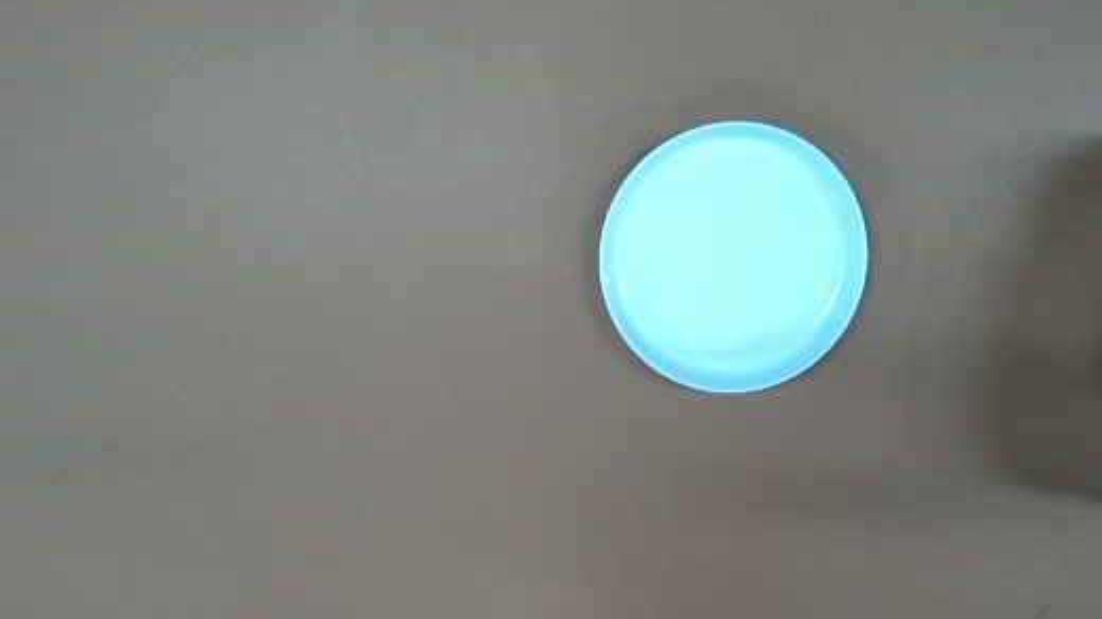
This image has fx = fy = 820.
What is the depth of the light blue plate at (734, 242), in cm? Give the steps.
Real size ≈ 18.4 cm
Edge pixels: (733, 121), (733, 391)
Apparent size = 391 - 121 = 270 px
Depth = focal length · real size / apparent size = 820 · 18.4 / 270 = 55.9 cm
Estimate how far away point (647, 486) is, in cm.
62.5
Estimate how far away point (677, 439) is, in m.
0.616
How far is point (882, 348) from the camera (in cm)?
59.4
